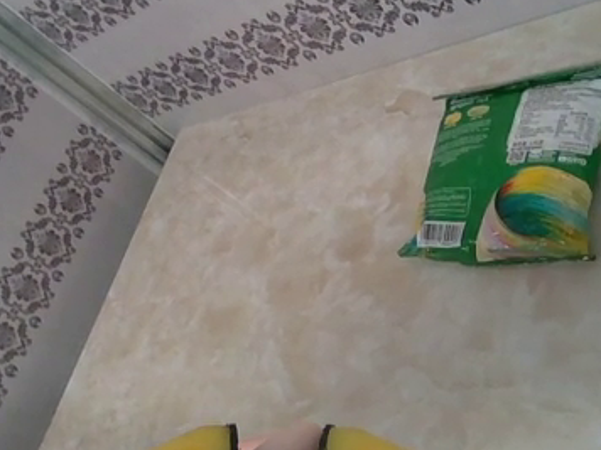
Going straight from the surface at x=539, y=75 to the surface at x=563, y=48 covers 0.048m.
Of the surface at x=152, y=100 and the surface at x=539, y=75, the one in front from the camera's view is the surface at x=539, y=75.
Measured from the camera, the closer of the surface at x=127, y=428 and the surface at x=179, y=167 is the surface at x=127, y=428.
The distance from the camera to the surface at x=311, y=380 is 0.500m.
